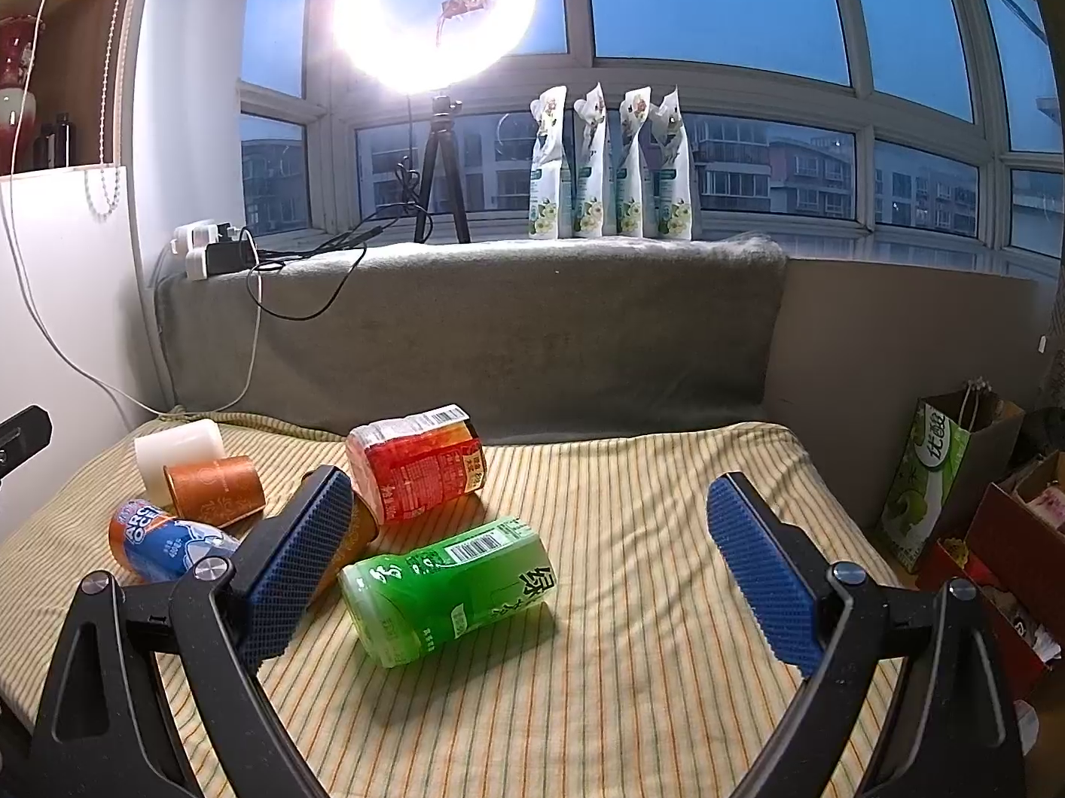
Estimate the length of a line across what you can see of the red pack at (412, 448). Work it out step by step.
True size ≈ 7.3 cm
Endpoints: (403, 417), (431, 506)
Size in the image = sqrt((431 - 403)^2 + (506 - 417)^2) = 93 px
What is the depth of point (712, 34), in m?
1.03
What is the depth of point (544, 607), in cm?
26.3
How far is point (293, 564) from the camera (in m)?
0.08
